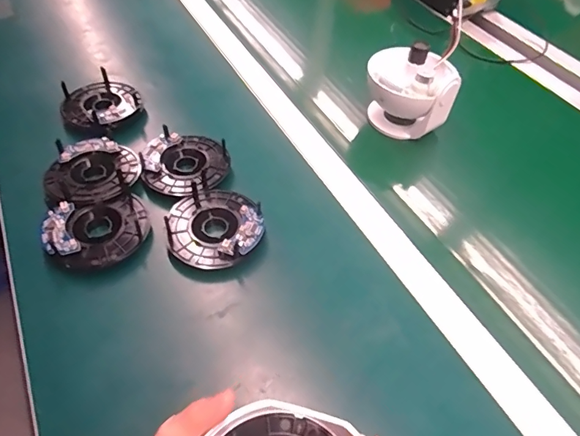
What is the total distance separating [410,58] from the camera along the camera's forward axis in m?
0.55

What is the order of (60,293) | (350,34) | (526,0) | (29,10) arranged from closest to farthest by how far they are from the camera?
(60,293) < (29,10) < (350,34) < (526,0)

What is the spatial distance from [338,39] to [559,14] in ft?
2.25

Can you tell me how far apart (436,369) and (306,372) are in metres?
0.12

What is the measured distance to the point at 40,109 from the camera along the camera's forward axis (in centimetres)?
57.1

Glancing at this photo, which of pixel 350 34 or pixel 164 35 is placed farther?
pixel 350 34

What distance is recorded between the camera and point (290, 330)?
40.7 cm

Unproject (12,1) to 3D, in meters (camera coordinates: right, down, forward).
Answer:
(-0.496, -0.386, 0.768)

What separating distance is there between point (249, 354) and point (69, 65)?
52.1cm

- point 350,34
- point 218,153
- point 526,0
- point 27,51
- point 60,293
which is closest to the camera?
point 60,293

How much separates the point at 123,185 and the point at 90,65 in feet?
0.94

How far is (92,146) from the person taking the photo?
511mm

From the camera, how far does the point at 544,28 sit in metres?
1.34

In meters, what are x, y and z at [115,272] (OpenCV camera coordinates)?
(-0.179, 0.056, 0.441)

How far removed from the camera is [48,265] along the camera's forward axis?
0.43 m

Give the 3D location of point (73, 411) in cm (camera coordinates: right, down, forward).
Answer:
(-17.5, 15.5, 34.6)

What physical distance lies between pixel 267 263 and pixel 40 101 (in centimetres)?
38.9

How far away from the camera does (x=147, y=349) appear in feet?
1.26

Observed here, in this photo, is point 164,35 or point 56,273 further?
point 164,35

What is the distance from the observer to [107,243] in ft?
1.43

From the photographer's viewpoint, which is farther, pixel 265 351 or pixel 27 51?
pixel 27 51

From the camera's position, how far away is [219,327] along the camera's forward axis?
0.40m

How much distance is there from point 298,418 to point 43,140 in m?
0.48
